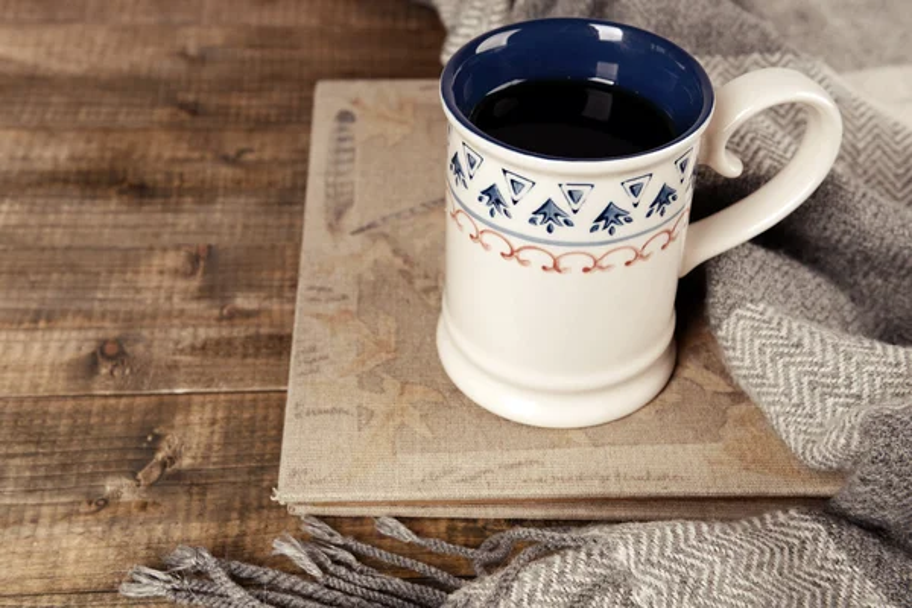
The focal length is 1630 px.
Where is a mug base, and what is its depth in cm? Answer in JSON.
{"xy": [552, 402], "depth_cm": 56.9}
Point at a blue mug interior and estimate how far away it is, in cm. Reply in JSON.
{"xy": [578, 64], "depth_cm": 56.0}
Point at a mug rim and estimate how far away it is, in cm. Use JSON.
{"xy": [579, 20], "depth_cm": 55.3}
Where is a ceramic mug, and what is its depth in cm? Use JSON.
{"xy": [595, 222], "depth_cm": 51.5}
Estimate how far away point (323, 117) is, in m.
0.705
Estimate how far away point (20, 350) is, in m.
0.612
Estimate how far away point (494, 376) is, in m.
0.571
